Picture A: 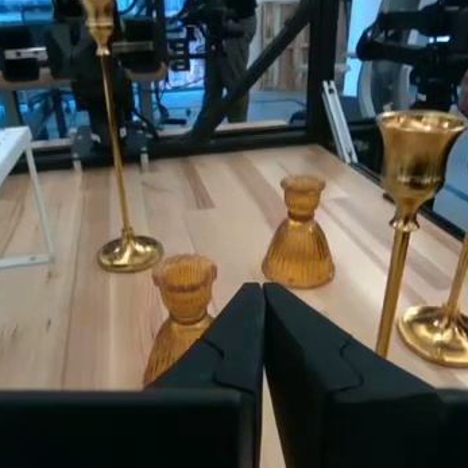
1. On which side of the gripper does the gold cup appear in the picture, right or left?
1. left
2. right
2
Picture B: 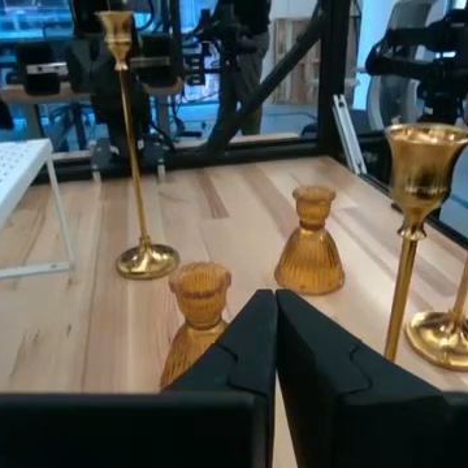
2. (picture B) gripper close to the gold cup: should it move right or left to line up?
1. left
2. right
2
